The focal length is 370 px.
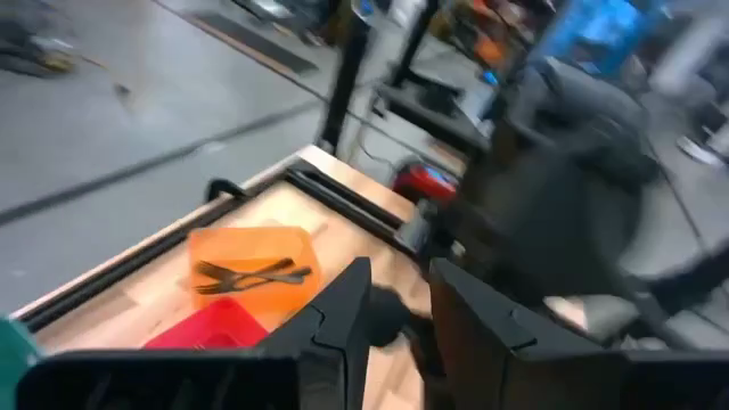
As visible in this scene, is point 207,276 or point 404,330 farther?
point 207,276

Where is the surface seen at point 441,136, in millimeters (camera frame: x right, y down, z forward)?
(210, -207, 1055)

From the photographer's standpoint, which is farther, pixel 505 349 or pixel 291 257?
pixel 291 257

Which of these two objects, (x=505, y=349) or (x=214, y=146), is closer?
(x=505, y=349)

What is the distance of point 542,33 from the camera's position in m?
0.733

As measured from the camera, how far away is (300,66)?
373.7 cm

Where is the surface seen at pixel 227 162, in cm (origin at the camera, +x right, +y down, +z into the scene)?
(-84.2, -27.7, 220.6)

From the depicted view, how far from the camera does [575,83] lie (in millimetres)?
227

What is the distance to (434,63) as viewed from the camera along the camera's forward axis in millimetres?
5341

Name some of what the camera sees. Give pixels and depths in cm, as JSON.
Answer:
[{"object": "orange bin", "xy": [245, 273], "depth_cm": 60.1}]

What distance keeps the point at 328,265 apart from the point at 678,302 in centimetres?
57.3

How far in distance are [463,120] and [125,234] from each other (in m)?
1.470

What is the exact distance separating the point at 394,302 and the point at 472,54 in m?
6.742

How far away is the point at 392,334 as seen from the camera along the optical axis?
244 millimetres

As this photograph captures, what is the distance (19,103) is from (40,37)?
2.802 feet

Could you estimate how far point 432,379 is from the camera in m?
0.246

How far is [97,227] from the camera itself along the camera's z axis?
1.568 meters

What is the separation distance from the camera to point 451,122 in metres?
1.053
